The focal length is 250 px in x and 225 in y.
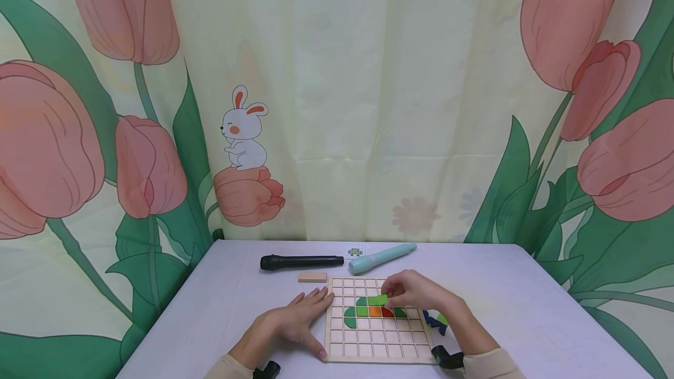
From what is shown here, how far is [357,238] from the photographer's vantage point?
2.775ft

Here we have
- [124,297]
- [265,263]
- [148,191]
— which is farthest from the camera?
[265,263]

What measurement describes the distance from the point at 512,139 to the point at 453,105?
0.19 meters

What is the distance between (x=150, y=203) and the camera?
0.61 meters

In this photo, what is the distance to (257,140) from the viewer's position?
0.68m

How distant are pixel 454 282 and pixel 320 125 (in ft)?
1.89

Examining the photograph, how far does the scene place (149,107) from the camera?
571 mm

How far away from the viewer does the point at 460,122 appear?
63.5cm

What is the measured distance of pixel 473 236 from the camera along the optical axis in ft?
2.65

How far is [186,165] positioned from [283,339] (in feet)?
1.86

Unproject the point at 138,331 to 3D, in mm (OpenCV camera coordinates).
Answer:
(-412, 332, 520)

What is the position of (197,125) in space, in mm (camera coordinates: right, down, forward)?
(-377, -198, 682)

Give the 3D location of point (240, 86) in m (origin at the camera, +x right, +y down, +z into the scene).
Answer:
(-0.230, -0.281, 0.604)

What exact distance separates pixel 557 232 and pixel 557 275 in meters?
0.13

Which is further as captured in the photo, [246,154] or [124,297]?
[246,154]

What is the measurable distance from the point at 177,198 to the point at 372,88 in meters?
0.59

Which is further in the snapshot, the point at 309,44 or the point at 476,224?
the point at 476,224

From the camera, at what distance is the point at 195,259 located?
72.9cm

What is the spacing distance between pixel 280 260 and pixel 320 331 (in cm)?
23.4

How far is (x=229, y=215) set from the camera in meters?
0.78

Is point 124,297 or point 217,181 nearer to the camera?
point 124,297

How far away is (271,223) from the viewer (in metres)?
0.83

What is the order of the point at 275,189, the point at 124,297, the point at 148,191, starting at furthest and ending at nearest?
the point at 275,189, the point at 148,191, the point at 124,297
